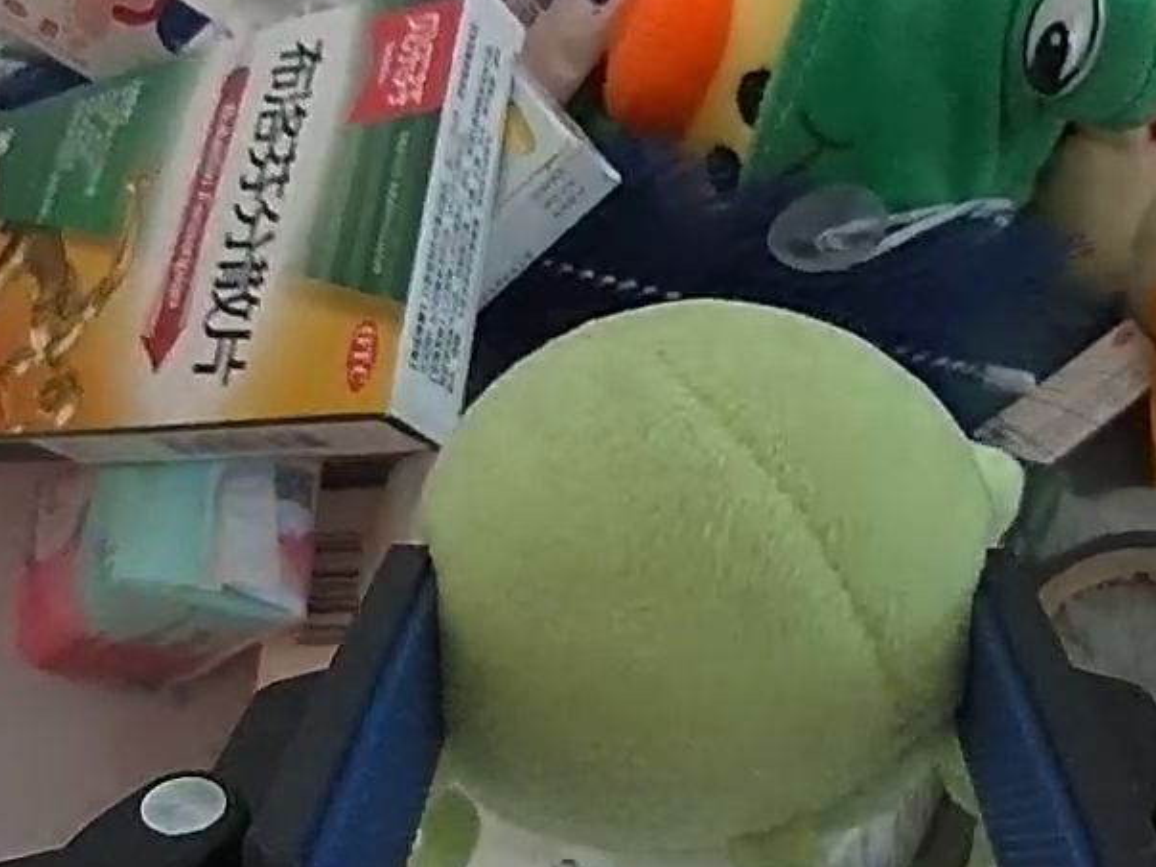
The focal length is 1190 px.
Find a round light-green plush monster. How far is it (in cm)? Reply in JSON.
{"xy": [712, 536], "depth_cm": 10.8}
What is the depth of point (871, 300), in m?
0.229
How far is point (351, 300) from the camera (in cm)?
17.9
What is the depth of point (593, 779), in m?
0.107
